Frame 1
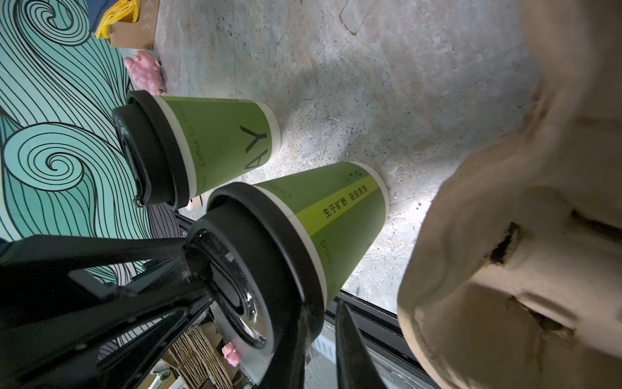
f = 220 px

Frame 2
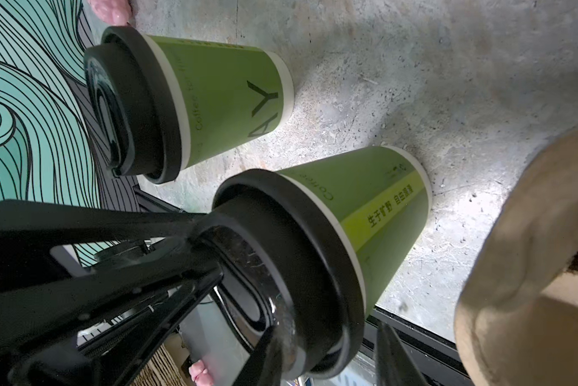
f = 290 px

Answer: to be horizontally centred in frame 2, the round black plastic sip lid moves right.
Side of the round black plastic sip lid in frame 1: left.
